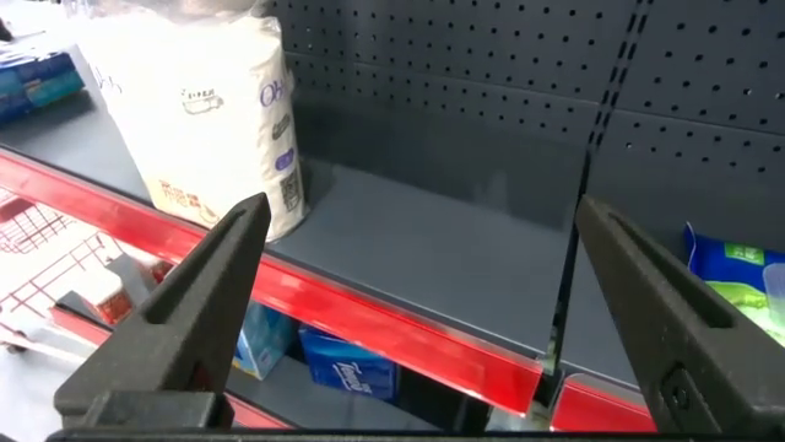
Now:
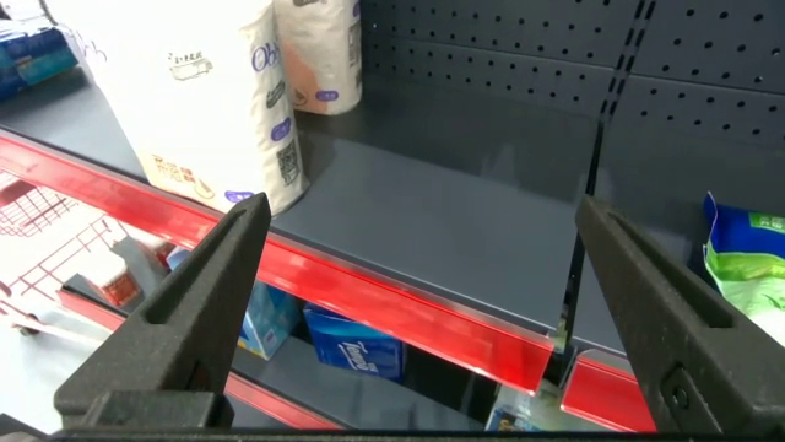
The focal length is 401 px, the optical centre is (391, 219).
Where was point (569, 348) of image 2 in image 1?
[558, 371]
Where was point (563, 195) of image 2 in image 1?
[553, 222]
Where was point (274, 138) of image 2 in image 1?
[278, 167]
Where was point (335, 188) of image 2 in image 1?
[334, 213]
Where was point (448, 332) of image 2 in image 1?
[441, 355]
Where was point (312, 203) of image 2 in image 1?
[311, 228]
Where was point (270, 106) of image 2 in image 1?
[275, 138]
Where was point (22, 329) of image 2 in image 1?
[10, 347]
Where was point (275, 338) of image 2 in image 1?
[269, 358]
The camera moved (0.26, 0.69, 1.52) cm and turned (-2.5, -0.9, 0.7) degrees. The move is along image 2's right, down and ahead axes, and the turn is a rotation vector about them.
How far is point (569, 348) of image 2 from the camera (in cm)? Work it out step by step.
Match in image 1: (558, 371)
Lens distortion: small
Without the rotation = (558, 371) rotated by (2.5, 0.9, -0.7) degrees = (565, 350)
Shift in x = 565 − 569 = -4 px, too small to triangulate
Depth by eye ≈ 26.0 cm
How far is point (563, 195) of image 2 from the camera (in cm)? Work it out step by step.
Match in image 1: (553, 222)
Lens distortion: small
Without the rotation = (553, 222) rotated by (2.5, 0.9, -0.7) degrees = (560, 202)
Shift in y = 202 − 195 = 7 px, too small to triangulate
Depth by eye ≈ 35.8 cm
